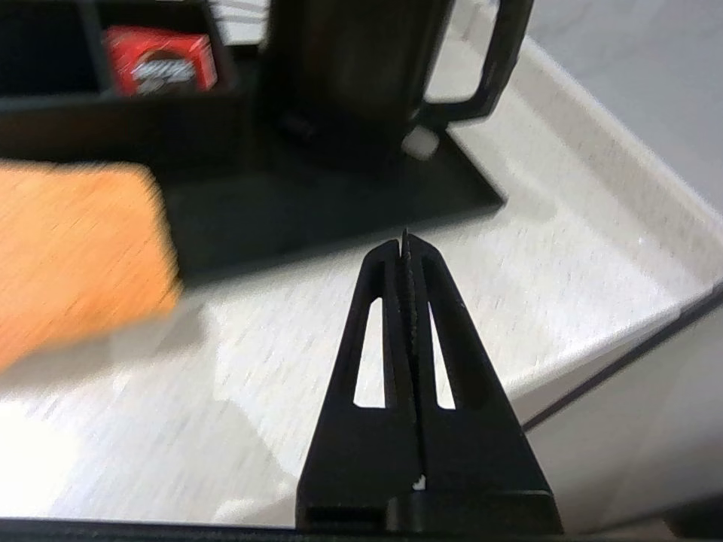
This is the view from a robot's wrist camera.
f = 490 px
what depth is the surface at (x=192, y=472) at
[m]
About 0.238 m from the camera.
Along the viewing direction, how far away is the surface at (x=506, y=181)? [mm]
The camera is 431 mm from the surface at (x=506, y=181).
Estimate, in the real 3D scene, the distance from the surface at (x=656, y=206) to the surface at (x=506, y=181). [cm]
Estimated: 13.6 cm.
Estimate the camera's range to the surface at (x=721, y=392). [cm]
Close to 41.7 cm.
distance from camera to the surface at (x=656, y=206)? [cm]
Estimated at 42.7 cm.
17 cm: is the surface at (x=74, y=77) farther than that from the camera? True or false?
True
